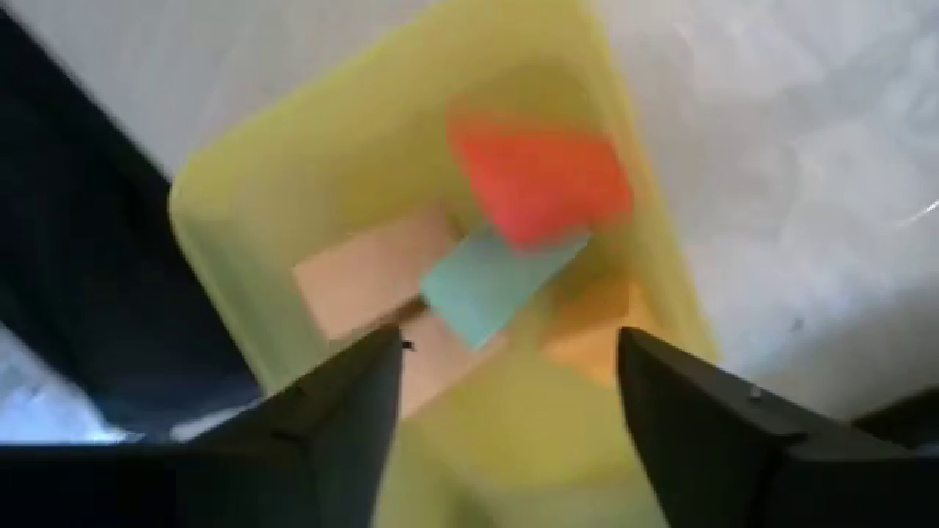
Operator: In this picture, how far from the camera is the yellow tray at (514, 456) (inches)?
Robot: about 7.9 in
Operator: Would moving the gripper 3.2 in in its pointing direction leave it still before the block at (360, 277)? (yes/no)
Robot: no
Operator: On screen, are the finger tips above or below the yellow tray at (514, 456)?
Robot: above
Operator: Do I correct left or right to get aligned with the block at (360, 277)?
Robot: left
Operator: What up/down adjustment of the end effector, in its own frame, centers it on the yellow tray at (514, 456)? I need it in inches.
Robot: 3.6 in down
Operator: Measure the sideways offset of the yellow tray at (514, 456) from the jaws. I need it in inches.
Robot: 0.3 in to the right
